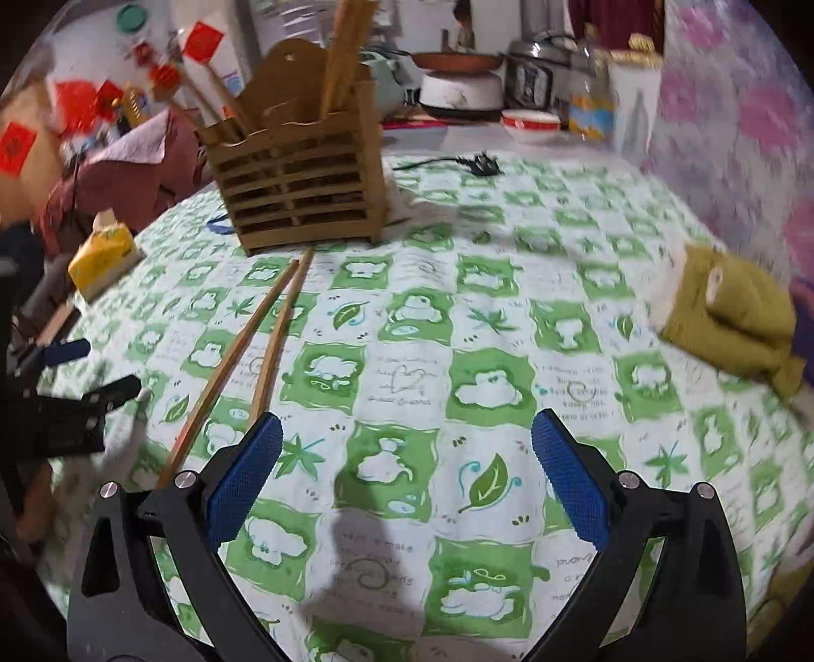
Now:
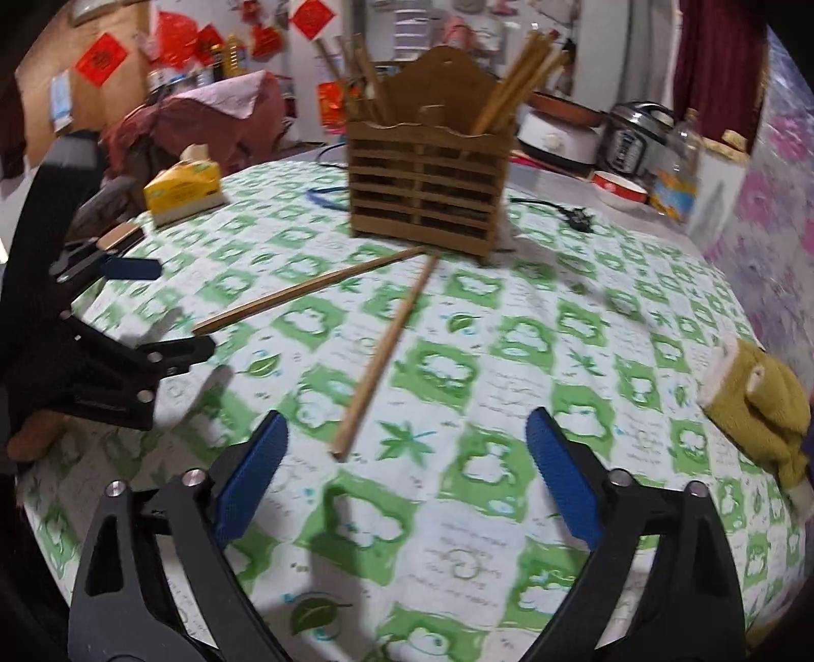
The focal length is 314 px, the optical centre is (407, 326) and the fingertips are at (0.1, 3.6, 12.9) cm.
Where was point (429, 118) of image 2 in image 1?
[275, 119]
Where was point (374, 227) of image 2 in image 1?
[263, 241]
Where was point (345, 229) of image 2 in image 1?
[241, 251]
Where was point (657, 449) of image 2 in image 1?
[600, 400]
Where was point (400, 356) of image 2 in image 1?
[288, 367]
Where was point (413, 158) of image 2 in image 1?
[273, 163]
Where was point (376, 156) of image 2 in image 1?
[239, 173]
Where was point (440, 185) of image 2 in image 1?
[306, 180]
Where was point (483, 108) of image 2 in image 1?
[324, 89]
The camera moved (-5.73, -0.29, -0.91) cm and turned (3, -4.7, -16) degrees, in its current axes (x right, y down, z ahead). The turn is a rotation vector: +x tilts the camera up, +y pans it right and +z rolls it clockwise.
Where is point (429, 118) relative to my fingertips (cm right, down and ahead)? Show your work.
Match in image 1: (275, 119)
Lens distortion: too large to triangulate
Estimated depth: about 21.7 cm
Right of the camera: about 1.8 cm
Down from the camera: about -17.1 cm
Offset = (right, down, depth) - fingertips = (1.8, -17.1, 21.7) - (0.1, 3.6, 12.9) = (1.7, -20.7, 8.8) cm
Between the fingers? no
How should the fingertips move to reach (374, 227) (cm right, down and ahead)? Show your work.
Match in image 1: (263, 241)
Lens distortion: too large to triangulate
Estimated depth: about 29.3 cm
Right of the camera: about -3.2 cm
Down from the camera: about -9.5 cm
Offset = (right, down, depth) - fingertips = (-3.2, -9.5, 29.3) - (0.1, 3.6, 12.9) = (-3.3, -13.1, 16.4) cm
Between the fingers? no
